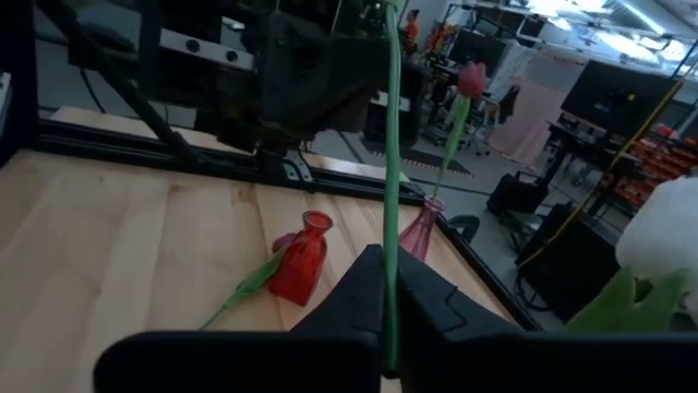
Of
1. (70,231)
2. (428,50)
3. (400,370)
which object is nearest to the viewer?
(400,370)

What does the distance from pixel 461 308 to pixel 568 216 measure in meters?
2.493

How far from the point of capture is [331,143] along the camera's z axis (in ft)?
11.234

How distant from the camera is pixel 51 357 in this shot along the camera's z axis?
0.290 m

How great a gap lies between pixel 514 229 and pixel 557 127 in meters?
0.919

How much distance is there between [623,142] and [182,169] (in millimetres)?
2726

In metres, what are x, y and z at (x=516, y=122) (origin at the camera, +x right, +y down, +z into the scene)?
(2.294, -1.057, 4.939)

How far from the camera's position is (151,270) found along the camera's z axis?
15.75 inches

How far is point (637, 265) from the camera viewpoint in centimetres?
13.9

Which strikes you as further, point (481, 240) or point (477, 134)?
point (477, 134)

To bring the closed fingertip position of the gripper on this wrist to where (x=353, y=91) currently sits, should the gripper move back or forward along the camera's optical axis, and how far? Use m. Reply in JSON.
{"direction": "forward", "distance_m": 0.064}

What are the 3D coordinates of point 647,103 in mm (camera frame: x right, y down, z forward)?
(1865, -602, 2218)

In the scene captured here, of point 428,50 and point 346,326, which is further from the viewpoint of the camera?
point 428,50

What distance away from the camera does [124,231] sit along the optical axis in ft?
1.426

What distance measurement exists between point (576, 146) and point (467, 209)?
976 mm

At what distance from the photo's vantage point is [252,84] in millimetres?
198

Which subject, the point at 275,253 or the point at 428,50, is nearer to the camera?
the point at 275,253

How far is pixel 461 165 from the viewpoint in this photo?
425.1 cm

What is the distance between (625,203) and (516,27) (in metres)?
3.244

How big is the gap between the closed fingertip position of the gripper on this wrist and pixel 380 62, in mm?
90

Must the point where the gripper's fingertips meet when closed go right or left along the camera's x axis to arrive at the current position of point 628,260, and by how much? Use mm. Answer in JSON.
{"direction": "right", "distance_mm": 102}

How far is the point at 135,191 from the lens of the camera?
1.660ft

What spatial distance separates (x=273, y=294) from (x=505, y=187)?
3113 mm

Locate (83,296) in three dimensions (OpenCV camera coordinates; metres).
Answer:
(-0.265, 0.096, 0.345)

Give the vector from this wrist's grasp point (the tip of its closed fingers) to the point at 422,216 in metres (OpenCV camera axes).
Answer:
(0.089, 0.007, 0.393)

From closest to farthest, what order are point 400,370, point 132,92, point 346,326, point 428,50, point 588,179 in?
point 346,326
point 400,370
point 132,92
point 588,179
point 428,50

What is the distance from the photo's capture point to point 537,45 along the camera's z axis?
4.812 meters
